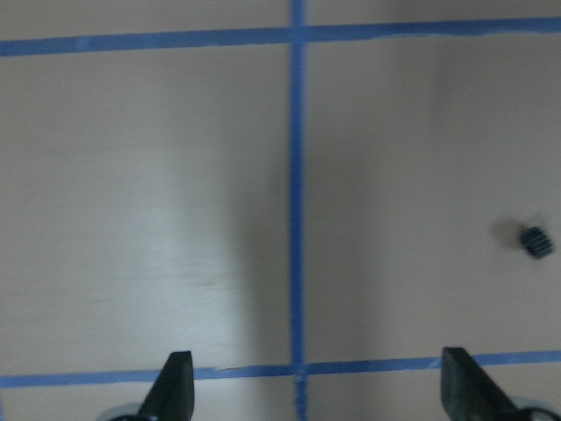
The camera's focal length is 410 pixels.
more remote of the surface at [130, 42] and the surface at [206, 290]: surface at [206, 290]
the surface at [545, 374] camera depth (centimeters): 33.8
depth at the surface at [179, 293] (centimeters): 31.8
camera range to the surface at [13, 352] (centimeters): 32.8
